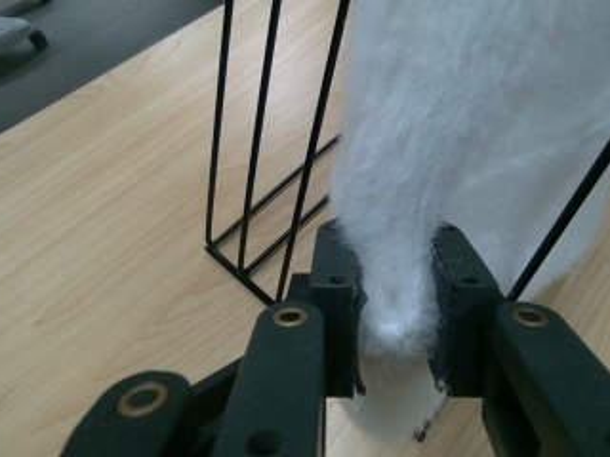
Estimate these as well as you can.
In camera coordinates, pixel <8, 80> has a depth of 1.49 m.
The distance between the lens and pixel <142, 362> is 0.23 m.
Looking at pixel <220, 208> and pixel <88, 364>, the camera sits closer to pixel <88, 364>.
The straight-line distance between pixel <252, 35> and pixel <342, 349> is 0.37 m.
The distance from the camera to pixel <140, 39> comes out to 1.53 m.
The distance from the camera to pixel <342, 349> comes out to 0.08 m.
The distance from pixel <220, 208> to pixel <142, 362> is 0.10 m.
In camera coordinates, pixel <252, 35> has a depth of 0.39 m.
